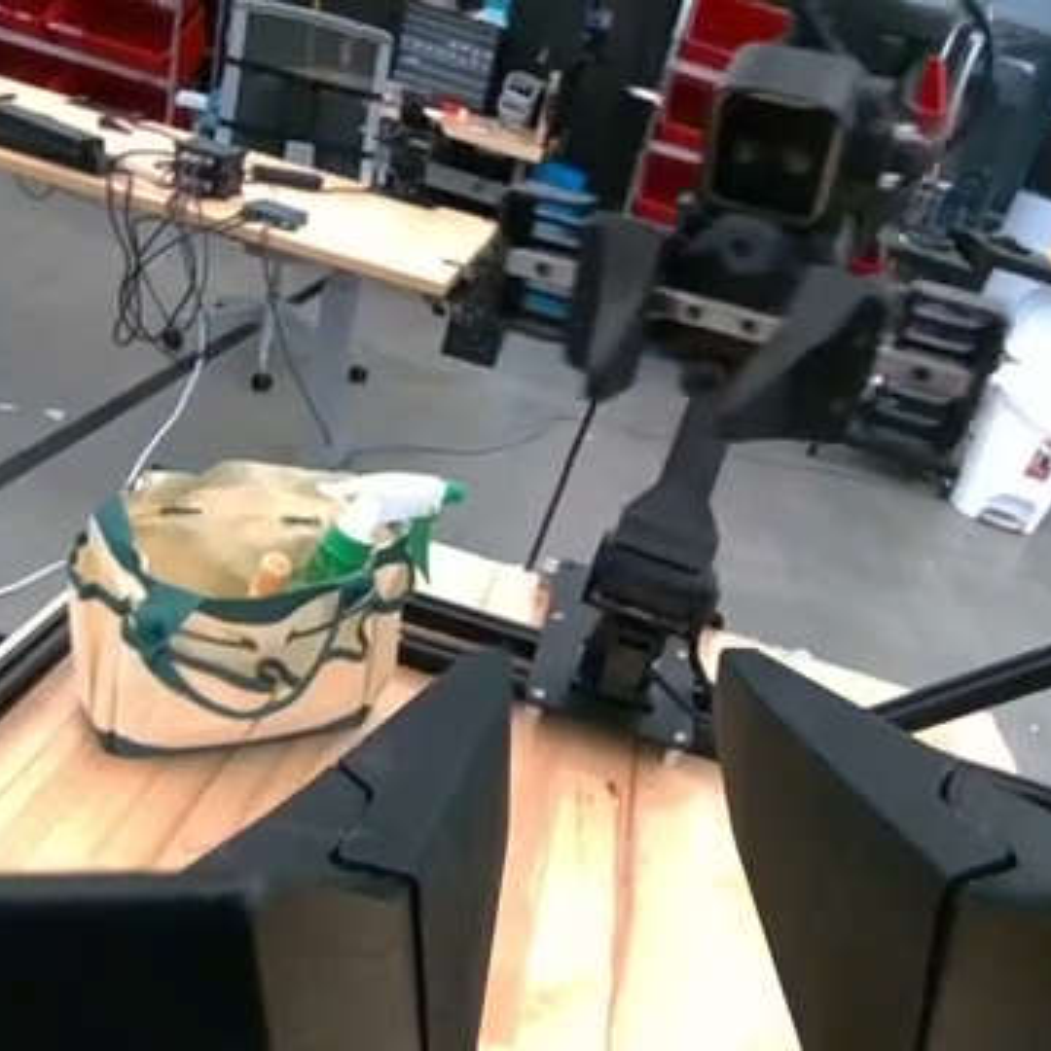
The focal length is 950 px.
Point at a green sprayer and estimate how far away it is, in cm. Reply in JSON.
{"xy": [372, 521], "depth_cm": 59.4}
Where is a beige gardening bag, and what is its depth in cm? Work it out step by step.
Pixel: (240, 605)
Edge pixels: (70, 622), (409, 584)
Span in pixels = √((409 − 70)² + (622 − 584)²) = 341 px
Actual span ≈ 19.6 cm
Distance = focal length × actual span / span in pixels = 950 × 19.6 / 341 = 54.6 cm
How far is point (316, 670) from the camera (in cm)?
54.2
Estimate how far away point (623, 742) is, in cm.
69.4
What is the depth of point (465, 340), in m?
2.119
